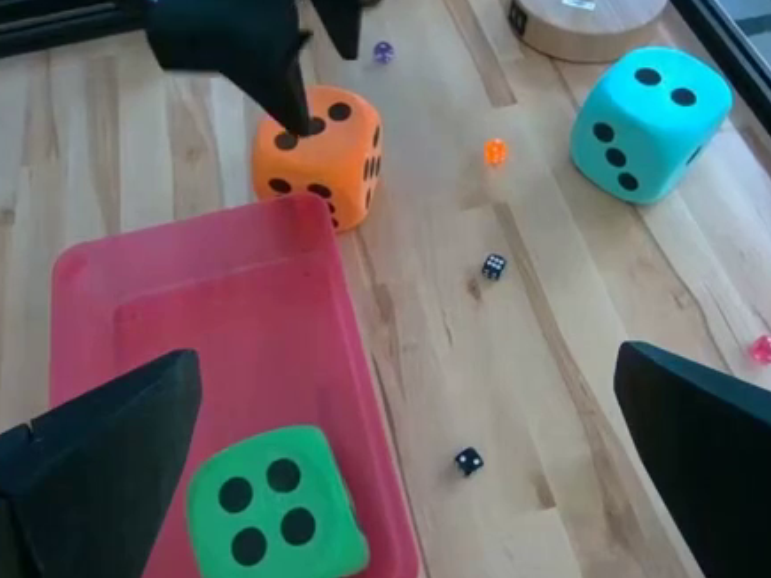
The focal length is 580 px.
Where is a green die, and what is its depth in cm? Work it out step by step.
Location: (277, 539)
Endpoints: (193, 547), (346, 491)
Apparent size = sqrt((346 - 193)^2 + (547 - 491)^2) = 163 px
Physical size ≈ 7.9 cm
Distance = focal length * physical size / apparent size = 580 * 7.9 / 163 = 28.1 cm
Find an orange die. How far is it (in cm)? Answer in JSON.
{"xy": [325, 165], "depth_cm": 38.8}
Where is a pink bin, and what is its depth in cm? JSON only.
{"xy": [218, 284], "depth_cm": 43.9}
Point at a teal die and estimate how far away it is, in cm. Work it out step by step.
Location: (660, 100)
Endpoints: (597, 83), (694, 157)
Apparent size = sqrt((694 - 597)^2 + (157 - 83)^2) = 122 px
Physical size ≈ 8.3 cm
Distance = focal length * physical size / apparent size = 580 * 8.3 / 122 = 39.5 cm
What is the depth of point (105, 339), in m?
0.415
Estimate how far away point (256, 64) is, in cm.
24.5
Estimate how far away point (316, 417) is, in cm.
38.7
